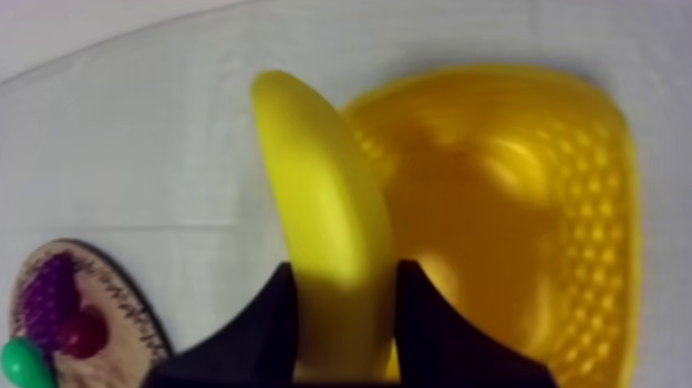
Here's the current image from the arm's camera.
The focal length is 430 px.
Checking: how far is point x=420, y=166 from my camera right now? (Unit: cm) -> approx. 29 cm
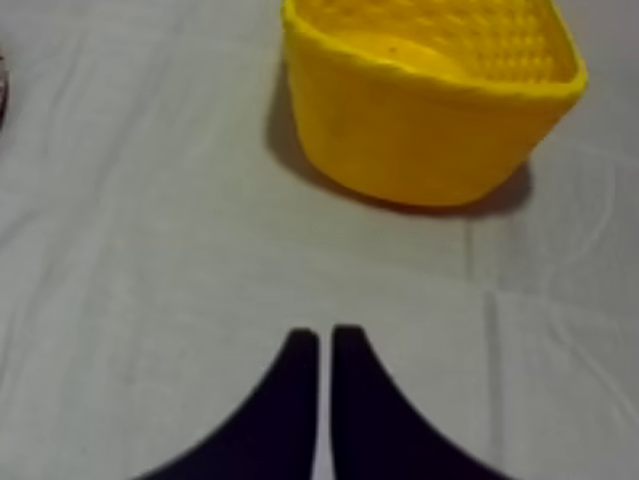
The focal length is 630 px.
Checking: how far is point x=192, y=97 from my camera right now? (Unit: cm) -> approx. 40 cm
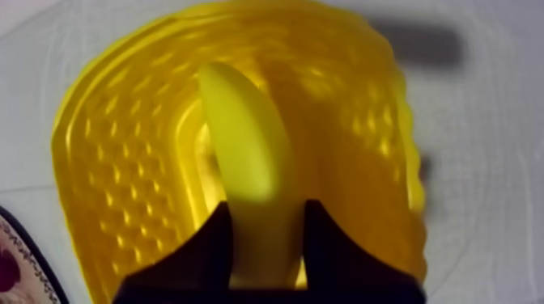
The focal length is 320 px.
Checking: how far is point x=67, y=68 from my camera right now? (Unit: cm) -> approx. 25 cm
